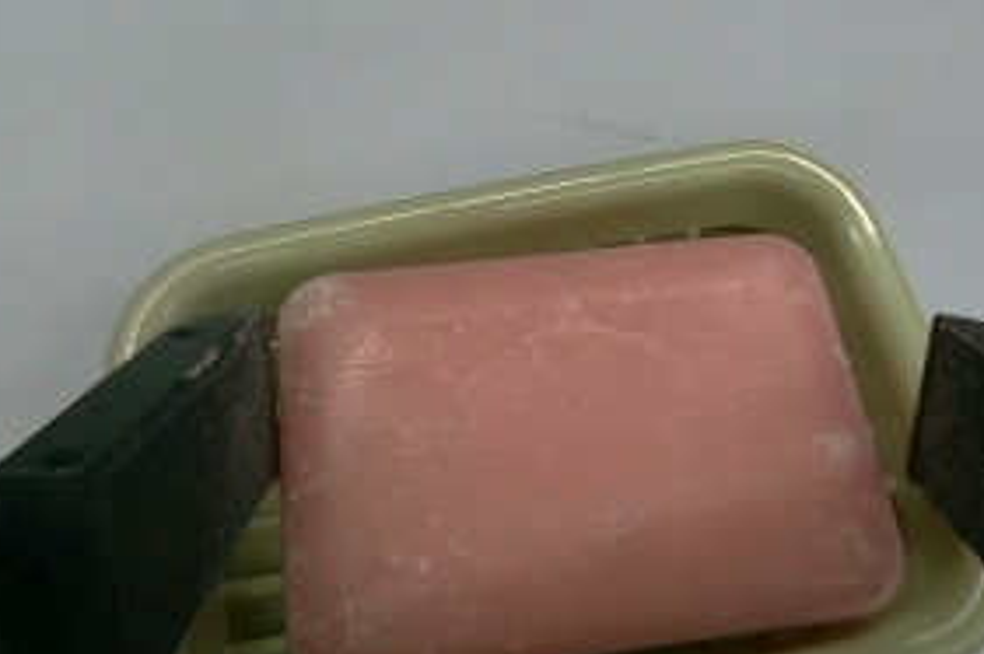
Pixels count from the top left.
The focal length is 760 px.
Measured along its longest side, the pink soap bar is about 7.3cm.
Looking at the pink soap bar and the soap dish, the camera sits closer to the pink soap bar.
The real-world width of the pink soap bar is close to 5.1cm.
